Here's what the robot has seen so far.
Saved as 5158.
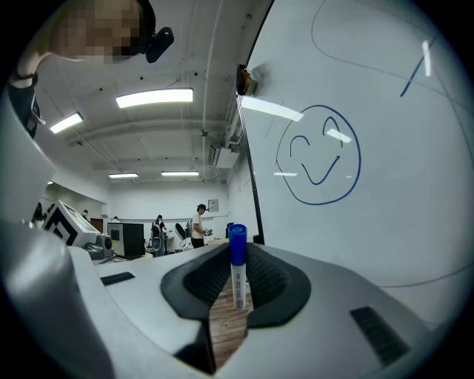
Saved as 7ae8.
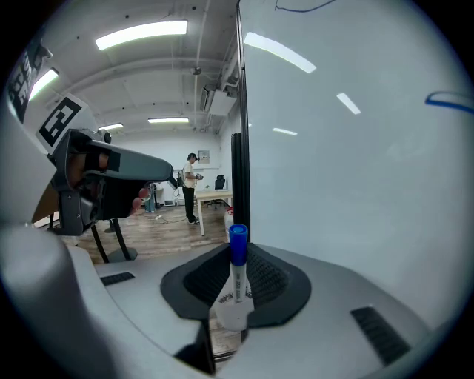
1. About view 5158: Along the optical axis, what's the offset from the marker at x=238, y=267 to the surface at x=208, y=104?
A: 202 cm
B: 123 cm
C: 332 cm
A: 202 cm
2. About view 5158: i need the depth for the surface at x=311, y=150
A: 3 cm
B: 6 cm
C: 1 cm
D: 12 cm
D: 12 cm
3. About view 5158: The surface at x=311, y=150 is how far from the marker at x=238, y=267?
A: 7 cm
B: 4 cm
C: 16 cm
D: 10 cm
C: 16 cm
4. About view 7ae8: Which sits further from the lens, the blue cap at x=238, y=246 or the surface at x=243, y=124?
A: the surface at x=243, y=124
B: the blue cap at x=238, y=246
A: the surface at x=243, y=124
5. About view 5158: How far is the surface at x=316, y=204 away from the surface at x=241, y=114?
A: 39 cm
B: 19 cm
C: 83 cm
A: 39 cm
